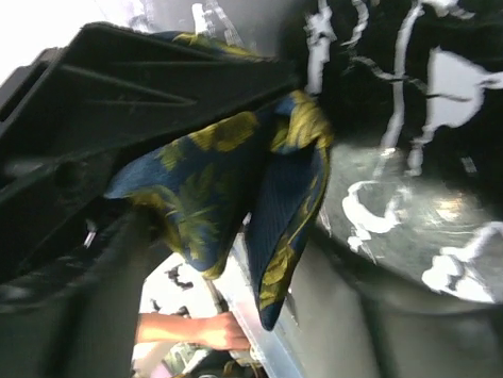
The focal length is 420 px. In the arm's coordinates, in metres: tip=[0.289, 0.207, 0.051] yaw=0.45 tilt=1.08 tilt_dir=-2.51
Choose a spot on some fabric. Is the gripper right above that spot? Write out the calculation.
Fabric: at (257, 163)
Spot straight below the gripper: (218, 214)
Offset right in the picture ≈ -0.001 m
Offset up in the picture ≈ 0.024 m
Picture right, in the arm's axes = (cos(yaw), sin(yaw)) = (cos(0.45), sin(0.45)) = (0.900, 0.435)
Picture up, in the arm's axes = (-sin(yaw), cos(yaw)) = (-0.435, 0.900)
Move = offset right × picture right + offset up × picture up = -0.001 × (0.900, 0.435) + 0.024 × (-0.435, 0.900) = (-0.011, 0.021) m
New position = tip + move = (0.289, 0.207) + (-0.011, 0.021) = (0.278, 0.228) m
Distance to move = √((-0.011)² + 0.021²) = 0.024 m
Lined up (within 0.02 m)? 0.024 ≥ 0.02, so no
